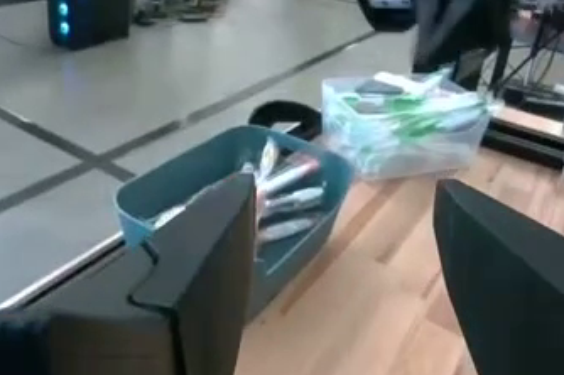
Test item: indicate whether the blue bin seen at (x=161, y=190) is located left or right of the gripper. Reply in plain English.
To reach the blue bin seen at (x=161, y=190), the hand has to go left.
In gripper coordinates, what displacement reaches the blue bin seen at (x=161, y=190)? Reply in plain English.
In the gripper's own frame, the offset from the fingertips to the blue bin seen at (x=161, y=190) is 13.3 centimeters left, 17.4 centimeters down and 34.0 centimeters forward.
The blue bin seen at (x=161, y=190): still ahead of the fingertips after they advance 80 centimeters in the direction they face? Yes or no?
no
